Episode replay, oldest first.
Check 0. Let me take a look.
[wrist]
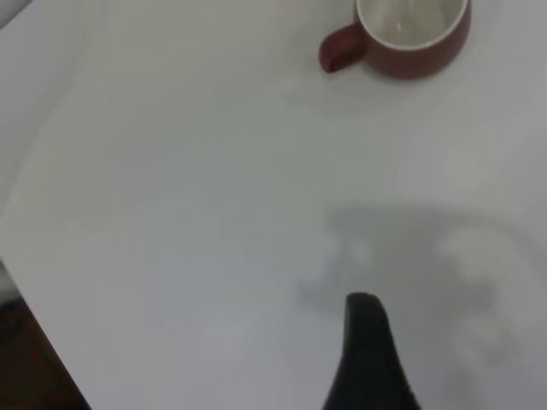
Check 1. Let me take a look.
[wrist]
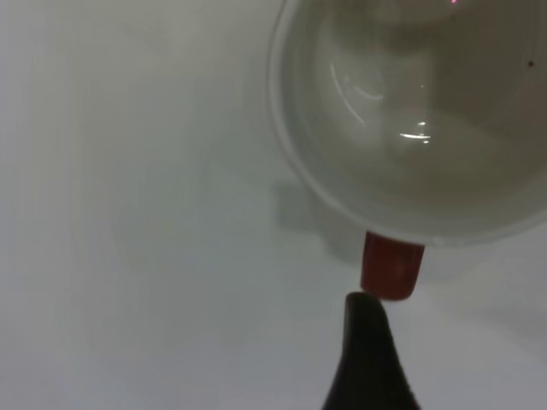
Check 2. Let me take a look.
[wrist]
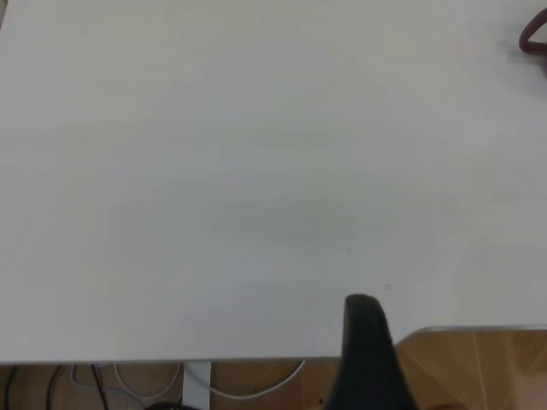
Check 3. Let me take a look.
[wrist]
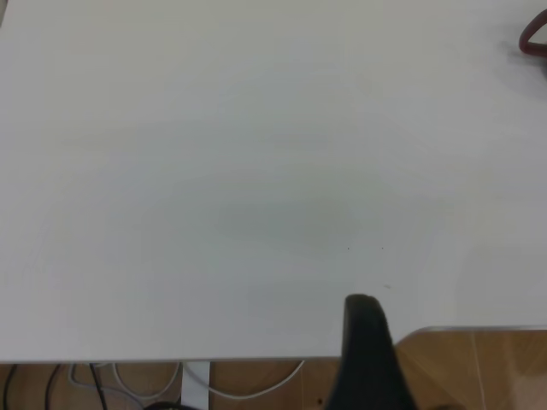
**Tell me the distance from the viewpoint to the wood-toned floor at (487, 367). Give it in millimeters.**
About 1212mm

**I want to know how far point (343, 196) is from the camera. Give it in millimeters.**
About 511mm

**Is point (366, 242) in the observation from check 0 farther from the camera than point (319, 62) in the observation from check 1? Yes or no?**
Yes

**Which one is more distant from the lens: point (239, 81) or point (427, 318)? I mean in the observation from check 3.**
Point (239, 81)

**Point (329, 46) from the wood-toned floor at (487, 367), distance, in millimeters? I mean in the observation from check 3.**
About 930mm

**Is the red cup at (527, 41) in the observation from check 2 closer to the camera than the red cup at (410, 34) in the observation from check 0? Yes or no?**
No

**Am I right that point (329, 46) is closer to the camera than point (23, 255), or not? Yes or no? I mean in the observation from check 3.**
No

